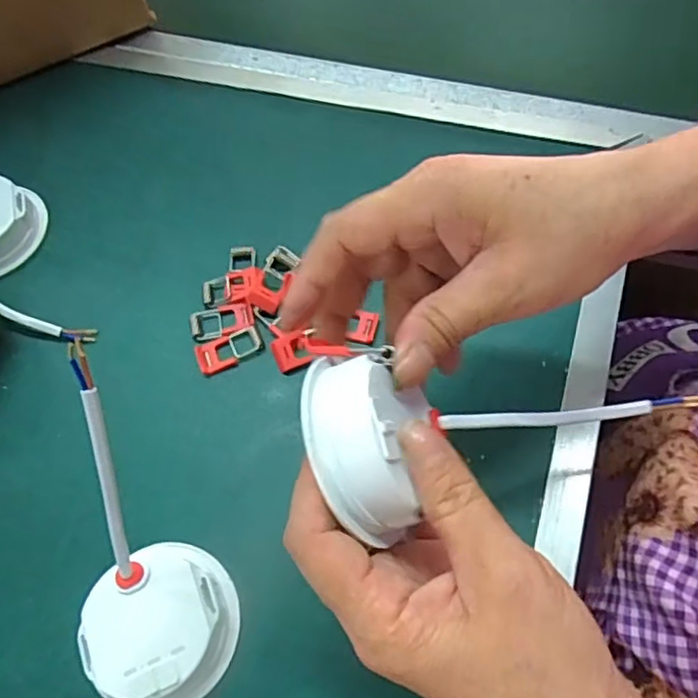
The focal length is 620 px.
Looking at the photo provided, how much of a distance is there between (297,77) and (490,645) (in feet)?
1.29

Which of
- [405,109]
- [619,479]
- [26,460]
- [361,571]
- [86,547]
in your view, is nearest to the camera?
[361,571]

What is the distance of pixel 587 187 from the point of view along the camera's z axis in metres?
0.21

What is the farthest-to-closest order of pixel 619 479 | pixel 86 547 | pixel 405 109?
pixel 405 109
pixel 619 479
pixel 86 547

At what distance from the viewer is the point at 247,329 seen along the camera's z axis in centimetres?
35.4

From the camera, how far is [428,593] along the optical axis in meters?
0.20

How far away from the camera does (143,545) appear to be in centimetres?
31.0

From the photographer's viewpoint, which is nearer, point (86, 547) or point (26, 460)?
point (86, 547)

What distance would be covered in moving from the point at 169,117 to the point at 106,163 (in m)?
0.06

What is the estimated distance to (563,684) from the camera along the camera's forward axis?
0.592ft

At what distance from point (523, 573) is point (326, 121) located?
33.6 centimetres

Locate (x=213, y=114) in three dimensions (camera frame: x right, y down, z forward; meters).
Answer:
(-0.095, -0.165, 0.436)

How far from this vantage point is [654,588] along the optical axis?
0.30m

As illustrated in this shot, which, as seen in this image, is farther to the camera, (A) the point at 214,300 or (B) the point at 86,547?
(A) the point at 214,300

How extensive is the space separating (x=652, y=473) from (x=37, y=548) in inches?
12.59

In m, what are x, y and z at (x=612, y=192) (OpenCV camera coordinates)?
(0.088, -0.053, 0.209)

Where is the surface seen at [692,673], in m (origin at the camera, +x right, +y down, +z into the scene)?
(0.157, 0.148, 0.284)

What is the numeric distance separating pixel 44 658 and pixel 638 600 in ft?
0.94

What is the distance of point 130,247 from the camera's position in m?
0.40

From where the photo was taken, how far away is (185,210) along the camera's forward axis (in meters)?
0.40

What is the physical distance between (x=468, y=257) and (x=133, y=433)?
0.21 metres

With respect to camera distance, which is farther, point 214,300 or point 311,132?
point 311,132

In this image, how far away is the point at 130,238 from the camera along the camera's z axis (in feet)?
1.31
